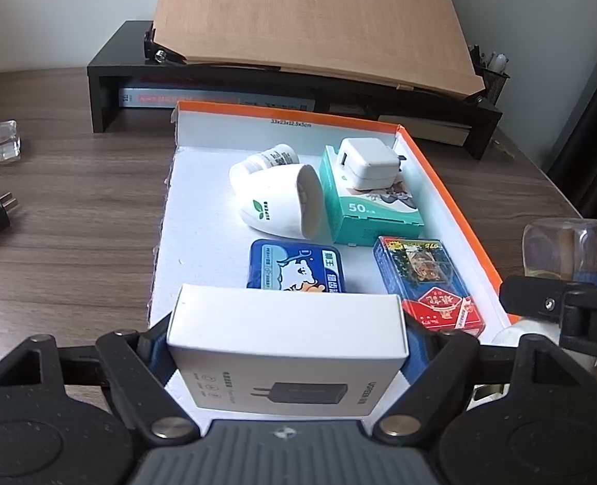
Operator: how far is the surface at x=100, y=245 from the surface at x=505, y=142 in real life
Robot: Just about 59.3 cm.
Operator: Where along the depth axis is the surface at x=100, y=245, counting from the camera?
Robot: The camera is 25.2 cm from the surface at x=100, y=245.
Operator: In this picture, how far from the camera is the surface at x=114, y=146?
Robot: The depth is 33.9 cm.
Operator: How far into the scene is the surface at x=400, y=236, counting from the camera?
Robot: The camera is 29.7 cm from the surface at x=400, y=236.
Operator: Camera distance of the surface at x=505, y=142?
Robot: Around 55.4 cm.
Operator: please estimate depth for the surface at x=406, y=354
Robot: Somewhere near 10.6 cm.
